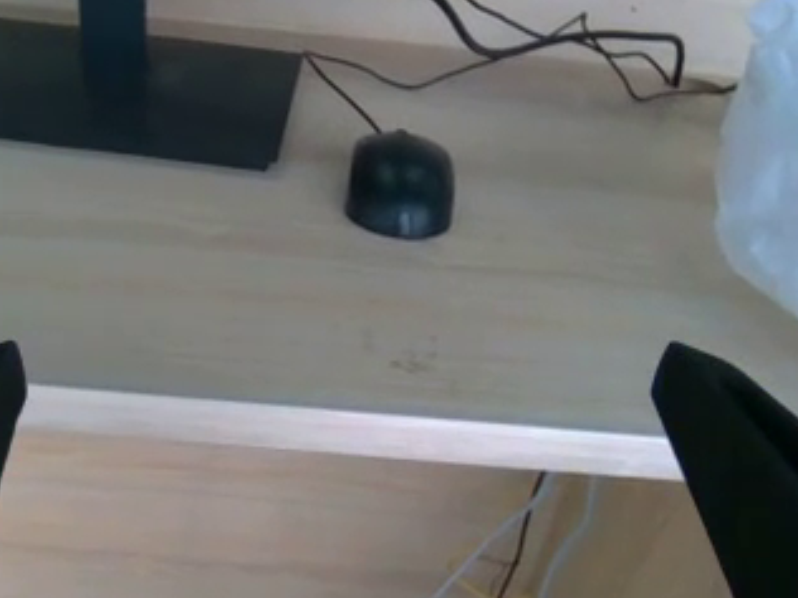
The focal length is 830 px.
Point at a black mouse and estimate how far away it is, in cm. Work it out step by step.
Pixel: (400, 185)
Opposite edges: (349, 185), (453, 185)
Size in pixels = 453 - 349 = 104 px
Actual size ≈ 5.0 cm
Depth = focal length × actual size / size in pixels = 830 × 5.0 / 104 = 39.9 cm
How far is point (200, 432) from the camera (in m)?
0.276
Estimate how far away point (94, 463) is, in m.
0.936
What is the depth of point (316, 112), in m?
0.525
